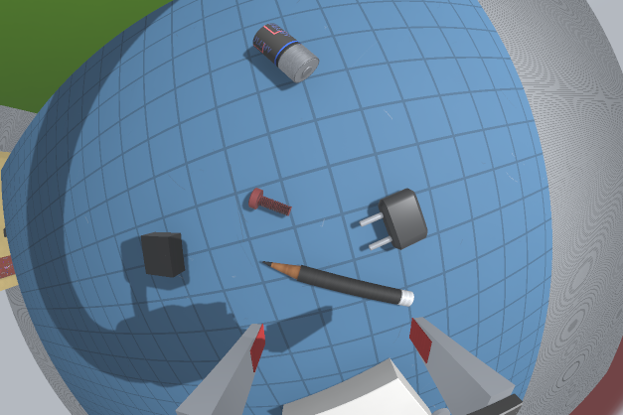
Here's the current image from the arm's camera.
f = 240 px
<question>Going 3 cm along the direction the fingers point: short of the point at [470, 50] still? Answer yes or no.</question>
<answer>yes</answer>
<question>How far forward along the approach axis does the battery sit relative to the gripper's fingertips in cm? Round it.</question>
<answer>about 4 cm</answer>
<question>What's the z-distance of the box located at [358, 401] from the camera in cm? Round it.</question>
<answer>about 15 cm</answer>
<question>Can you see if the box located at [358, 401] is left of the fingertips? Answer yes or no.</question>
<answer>no</answer>
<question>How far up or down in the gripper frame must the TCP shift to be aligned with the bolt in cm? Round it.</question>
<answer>up 7 cm</answer>
